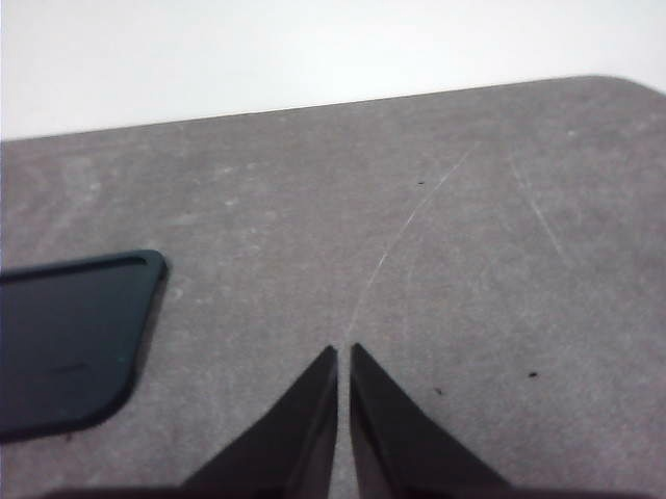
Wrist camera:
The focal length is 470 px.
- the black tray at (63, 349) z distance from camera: 29.9 centimetres
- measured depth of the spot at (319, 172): 50.1 centimetres
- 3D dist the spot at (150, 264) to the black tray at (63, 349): 8.8 centimetres
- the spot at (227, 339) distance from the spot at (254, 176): 24.8 centimetres
